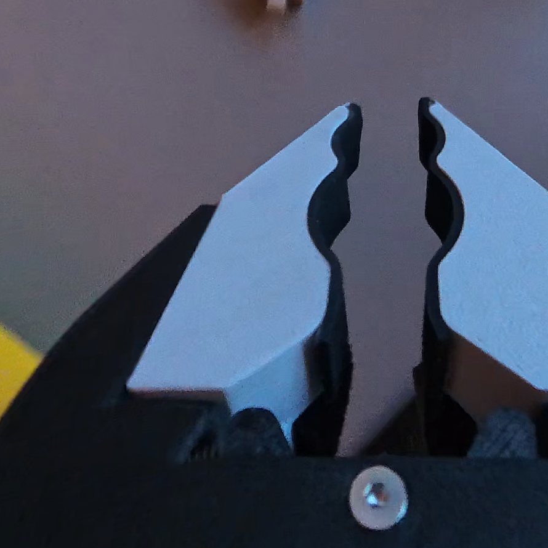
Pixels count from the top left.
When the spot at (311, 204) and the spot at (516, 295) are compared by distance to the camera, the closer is the spot at (516, 295).
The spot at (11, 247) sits 24.8cm from the camera.
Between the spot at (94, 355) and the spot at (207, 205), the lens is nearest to the spot at (94, 355).
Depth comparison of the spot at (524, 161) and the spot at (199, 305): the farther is the spot at (524, 161).
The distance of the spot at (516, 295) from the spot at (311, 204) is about 4.1cm.
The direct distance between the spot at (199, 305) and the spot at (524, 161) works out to 20.8cm.
